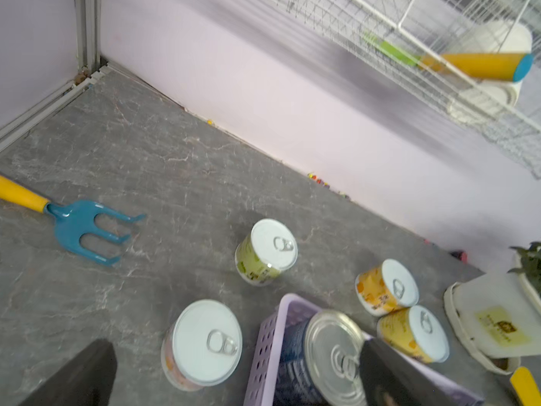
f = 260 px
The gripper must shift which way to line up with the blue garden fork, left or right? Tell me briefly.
From what I can see, left.
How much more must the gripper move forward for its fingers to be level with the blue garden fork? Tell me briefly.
Still 0.234m.
